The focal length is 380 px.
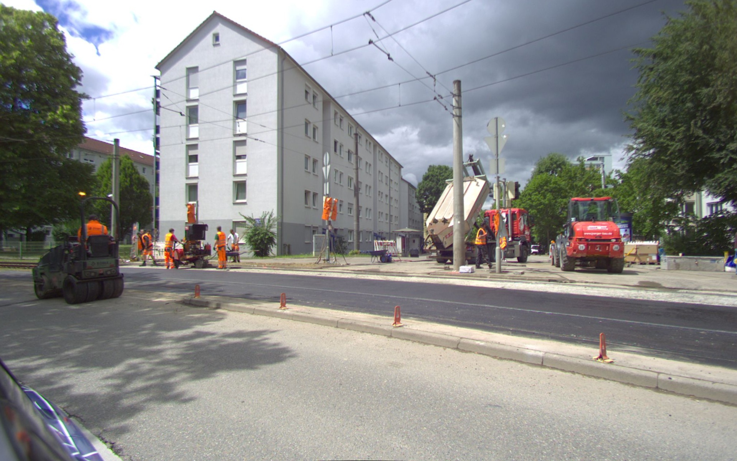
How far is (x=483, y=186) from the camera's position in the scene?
741 inches

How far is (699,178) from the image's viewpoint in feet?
89.4

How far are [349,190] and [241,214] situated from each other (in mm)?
15723

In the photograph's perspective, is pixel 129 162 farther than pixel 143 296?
Yes

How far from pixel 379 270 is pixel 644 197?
33990mm

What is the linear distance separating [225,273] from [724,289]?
1567 centimetres

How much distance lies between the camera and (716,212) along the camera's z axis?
3763cm

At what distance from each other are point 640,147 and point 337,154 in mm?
27765

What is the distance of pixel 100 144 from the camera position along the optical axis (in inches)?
2586

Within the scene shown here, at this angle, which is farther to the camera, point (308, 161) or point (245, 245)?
point (308, 161)

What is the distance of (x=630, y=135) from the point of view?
102 feet

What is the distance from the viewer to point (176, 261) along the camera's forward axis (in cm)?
1714

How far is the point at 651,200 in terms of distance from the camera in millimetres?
34917

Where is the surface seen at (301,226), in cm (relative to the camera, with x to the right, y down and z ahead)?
(-470, -17, 2916)

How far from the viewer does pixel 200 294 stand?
9930 mm

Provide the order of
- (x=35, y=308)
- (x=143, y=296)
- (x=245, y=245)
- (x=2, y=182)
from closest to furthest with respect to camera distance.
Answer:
(x=35, y=308)
(x=143, y=296)
(x=245, y=245)
(x=2, y=182)

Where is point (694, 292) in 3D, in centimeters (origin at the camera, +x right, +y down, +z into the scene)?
(780, 143, 900)

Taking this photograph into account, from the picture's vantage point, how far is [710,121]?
2662cm

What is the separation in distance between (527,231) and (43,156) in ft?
120

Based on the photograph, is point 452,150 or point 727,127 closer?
point 452,150

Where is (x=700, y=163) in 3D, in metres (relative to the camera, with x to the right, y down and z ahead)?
(25.38, -4.78, 28.80)

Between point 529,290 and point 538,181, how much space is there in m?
46.5

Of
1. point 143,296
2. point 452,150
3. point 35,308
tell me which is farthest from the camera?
point 452,150
